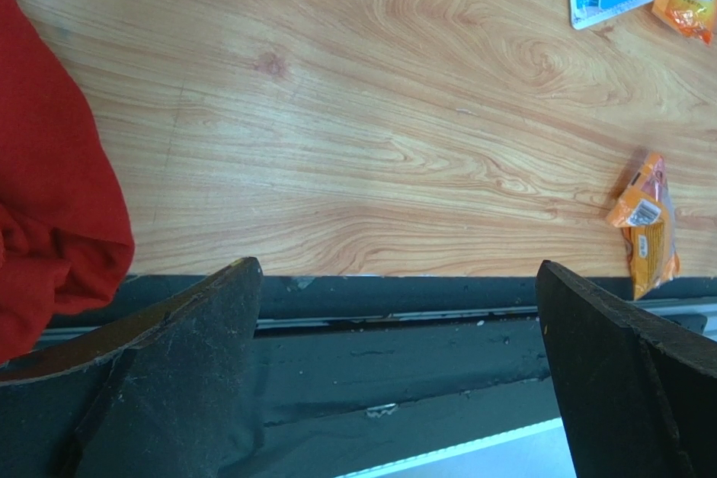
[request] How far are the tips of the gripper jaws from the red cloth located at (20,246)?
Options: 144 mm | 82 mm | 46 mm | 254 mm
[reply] 144 mm
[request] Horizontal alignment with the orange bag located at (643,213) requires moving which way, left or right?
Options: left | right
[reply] right
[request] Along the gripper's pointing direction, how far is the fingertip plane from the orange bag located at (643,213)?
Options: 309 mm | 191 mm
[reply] 191 mm
